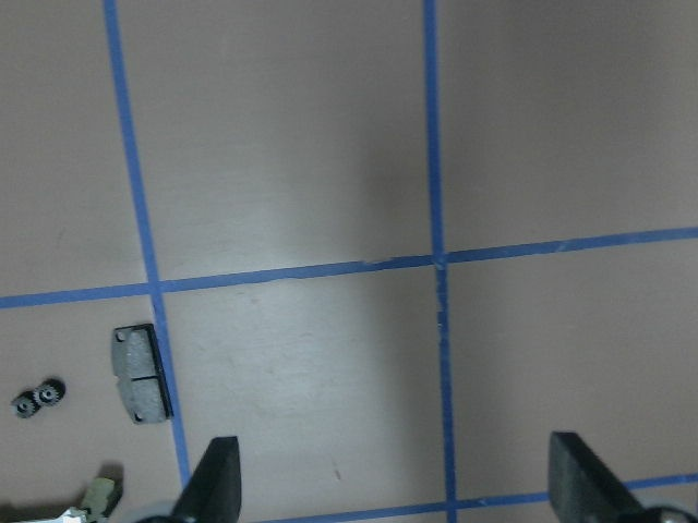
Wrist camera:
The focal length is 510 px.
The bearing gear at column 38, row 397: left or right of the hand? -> To reach the bearing gear at column 38, row 397, the hand has to go left.
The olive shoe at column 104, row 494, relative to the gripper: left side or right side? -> For alignment with the olive shoe at column 104, row 494, the direction of travel is left.
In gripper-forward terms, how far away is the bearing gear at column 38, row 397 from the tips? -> Looking down the gripper's axis, the fingertips are behind the bearing gear at column 38, row 397 by 26.2 cm.
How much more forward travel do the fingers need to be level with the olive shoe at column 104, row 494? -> Projected onto the approach axis, the distance from the fingertips to the olive shoe at column 104, row 494 comes to 26.0 cm.
